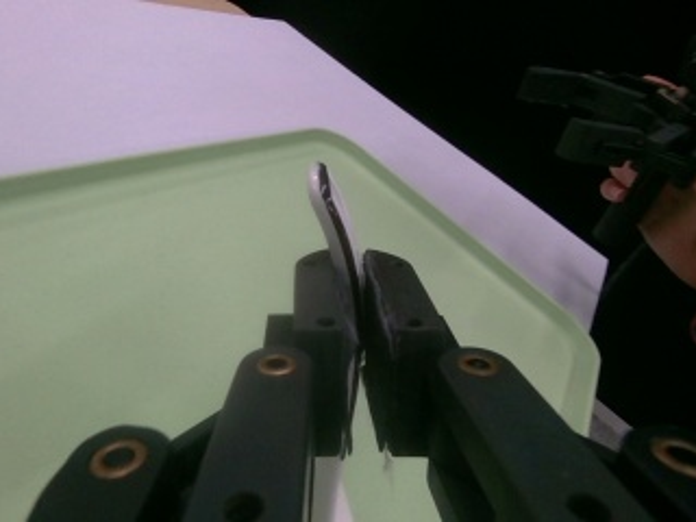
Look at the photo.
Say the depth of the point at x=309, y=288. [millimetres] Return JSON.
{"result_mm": 92}
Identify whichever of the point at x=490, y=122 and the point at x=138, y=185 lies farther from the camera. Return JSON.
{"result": "point at x=490, y=122"}
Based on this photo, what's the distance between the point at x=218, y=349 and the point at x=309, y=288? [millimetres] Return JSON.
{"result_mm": 116}
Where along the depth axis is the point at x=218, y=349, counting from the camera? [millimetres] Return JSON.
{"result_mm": 193}
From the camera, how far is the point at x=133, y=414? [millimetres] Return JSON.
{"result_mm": 155}
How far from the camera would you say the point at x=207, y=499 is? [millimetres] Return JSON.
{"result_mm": 47}
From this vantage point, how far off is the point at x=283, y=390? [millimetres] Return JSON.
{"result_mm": 65}
